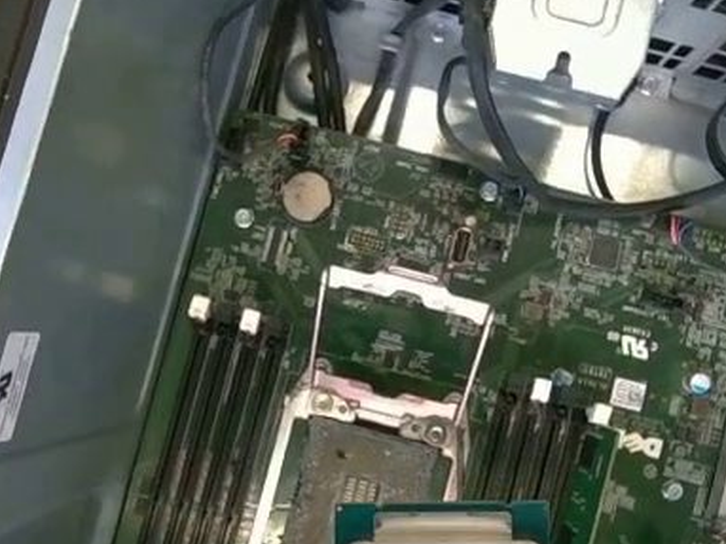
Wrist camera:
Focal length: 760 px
Q1. Work out how far the spot at (10, 203) is from the camera's viewpoint.
1) 314 millimeters 2) 164 millimeters
A1. 2

Q2. Let me know the depth of the spot at (505, 355).
1) 1077 millimeters 2) 300 millimeters 3) 158 millimeters 4) 568 millimeters
A2. 2

Q3. Which one's nearer, the spot at (52, 18) or the spot at (527, 480)?
1) the spot at (527, 480) 2) the spot at (52, 18)
A3. 2

Q4. So how far is the thin silver cpu cover @ (399, 332) from the spot at (622, 535)?
1) 120 millimeters 2) 198 millimeters 3) 73 millimeters
A4. 1

Q5. Estimate depth: the thin silver cpu cover @ (399, 332).
1) 142 millimeters 2) 303 millimeters 3) 31 millimeters 4) 67 millimeters
A5. 2

Q6. Figure out whether the spot at (436, 520) or the spot at (622, 535) is nearer the camera.
1) the spot at (436, 520) 2) the spot at (622, 535)
A6. 1

